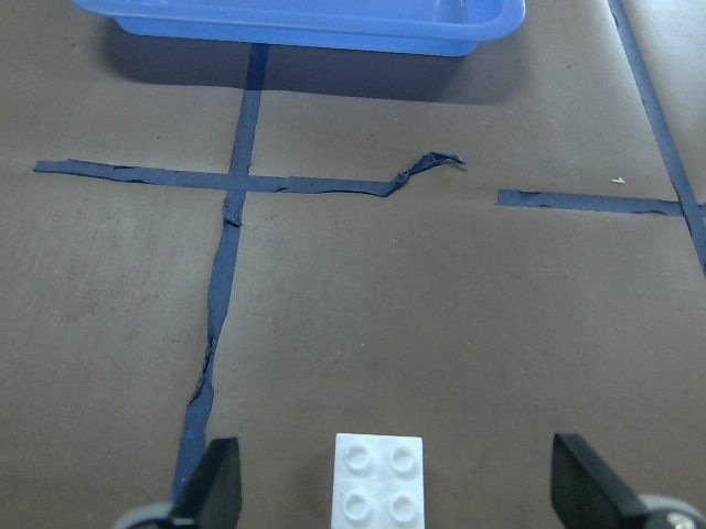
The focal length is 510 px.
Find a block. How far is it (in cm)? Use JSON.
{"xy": [378, 468], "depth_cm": 18.1}
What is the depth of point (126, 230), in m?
0.244
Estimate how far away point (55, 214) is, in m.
0.246
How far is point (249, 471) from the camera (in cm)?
19.7
